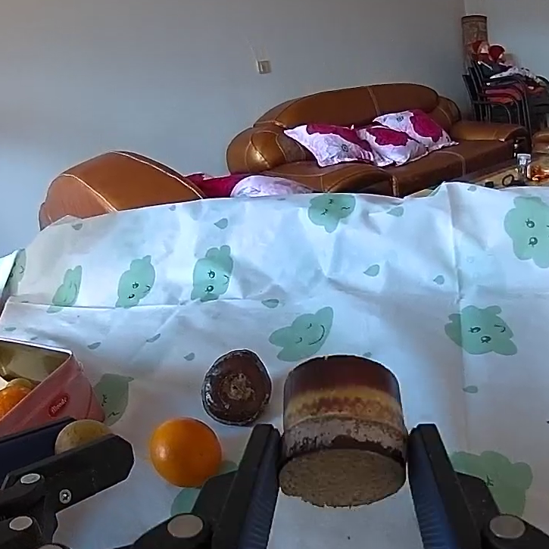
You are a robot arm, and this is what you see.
### Determine whether the dark round fruit at (236, 389) is narrower than 3 inches.
a: Yes
b: No
a

### Between the cloth at (514, 313) and the dark round fruit at (236, 389), which is at greater depth?
a: the dark round fruit
b: the cloth
b

